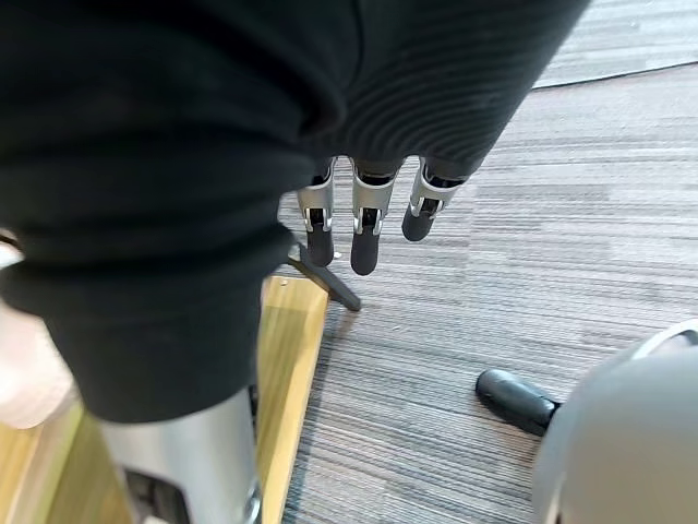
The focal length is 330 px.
**Between the spot at pixel (573,483) and the spot at pixel (276,473), what's closest to the camera?**
The spot at pixel (573,483).

**Find the real distance, not the image one, between the spot at pixel (293,501) and the spot at pixel (464,409).**
About 325 mm.

**Which is the more distant of the spot at pixel (319,248) and the spot at pixel (293,501)?**
The spot at pixel (293,501).

**How far away does the spot at pixel (464,409) sit from the point where this was shot?**
About 516 mm.

**How far does the camera sit from the spot at pixel (477,356)?**
About 534 mm.

